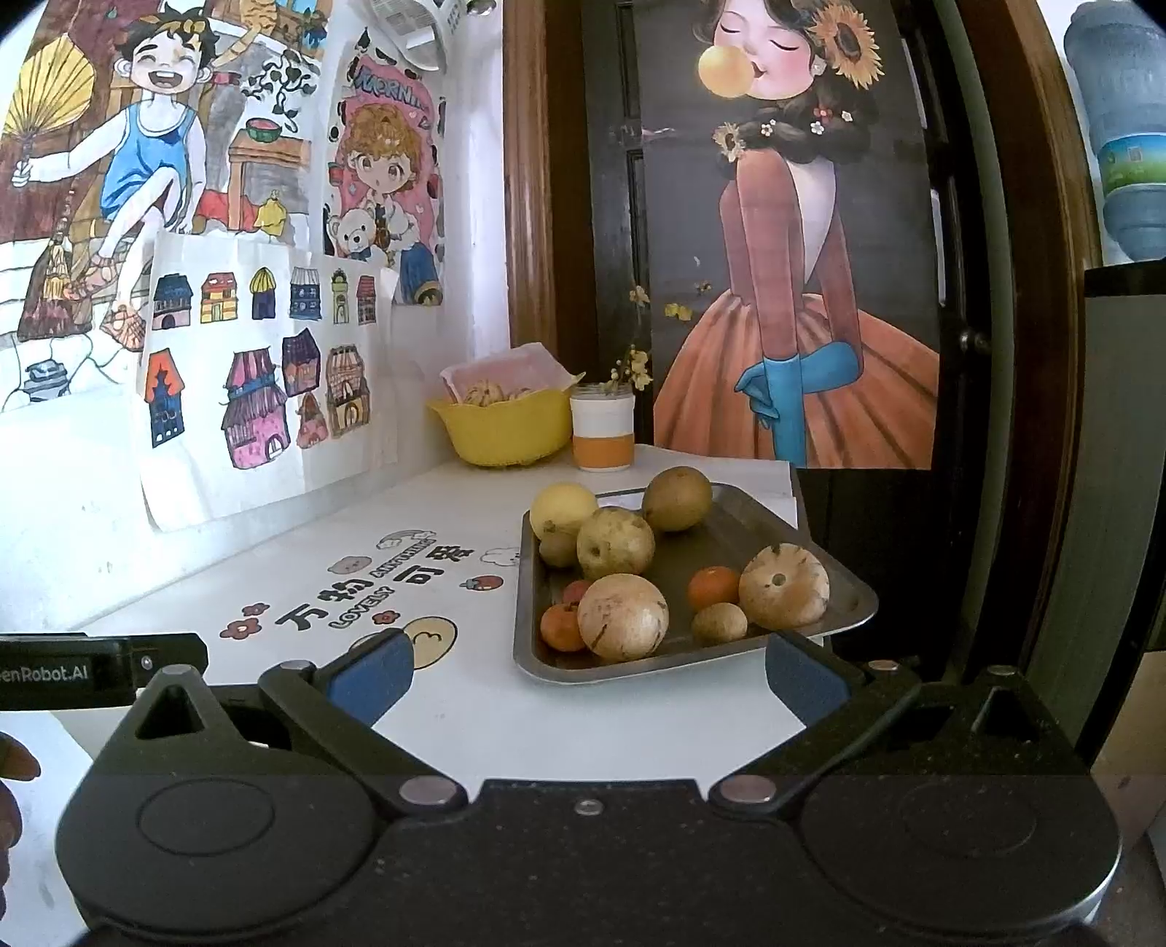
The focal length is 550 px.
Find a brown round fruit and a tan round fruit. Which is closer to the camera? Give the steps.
Brown round fruit: pixel (678, 497), depth ≈ 43.3 cm
Tan round fruit: pixel (624, 616), depth ≈ 26.1 cm
Comparison: 26.1 < 43.3
Answer: tan round fruit
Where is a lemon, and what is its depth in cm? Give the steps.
Position in the image: (563, 508)
Endpoints: (530, 514), (597, 504)
Size in pixels = sqrt((597 - 530)^2 + (514 - 504)^2) = 68 px
Physical size ≈ 5.4 cm
Depth = focal length * physical size / size in pixels = 550 * 5.4 / 68 = 43.7 cm
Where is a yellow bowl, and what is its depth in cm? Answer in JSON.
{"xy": [507, 434], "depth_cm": 67.6}
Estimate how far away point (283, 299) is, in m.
0.451
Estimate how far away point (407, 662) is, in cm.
11.8
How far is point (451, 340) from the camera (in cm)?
78.4
